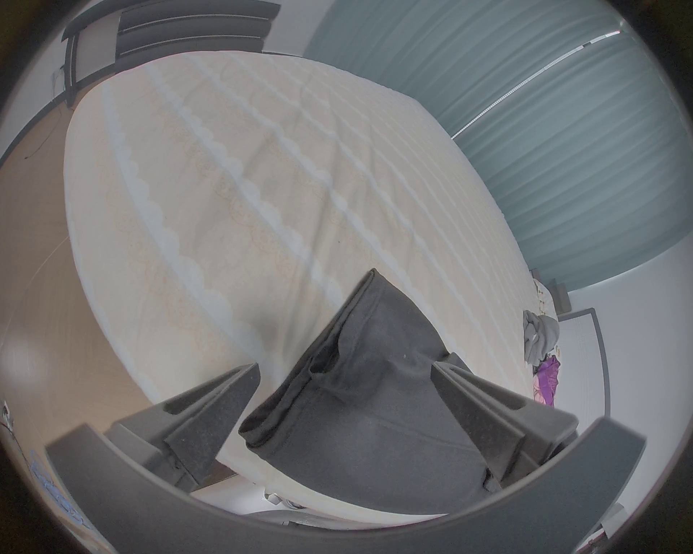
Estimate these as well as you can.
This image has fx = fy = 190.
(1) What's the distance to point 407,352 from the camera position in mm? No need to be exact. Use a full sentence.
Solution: Seen from the camera, point 407,352 lies at a depth of 167 mm.
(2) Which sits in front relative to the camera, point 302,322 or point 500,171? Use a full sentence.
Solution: Weighing point 302,322 against point 500,171 for camera distance, the nearer is point 302,322.
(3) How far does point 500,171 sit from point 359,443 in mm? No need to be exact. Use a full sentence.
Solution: Point 359,443 and point 500,171 sit about 1673 mm from each other.
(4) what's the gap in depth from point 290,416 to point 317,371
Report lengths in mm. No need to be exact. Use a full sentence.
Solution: How much farther point 317,371 is than point 290,416 from the camera: 22 mm.
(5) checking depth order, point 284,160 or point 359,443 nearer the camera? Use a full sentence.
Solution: Between point 359,443 and point 284,160, the nearer to the camera turns out to be point 359,443.
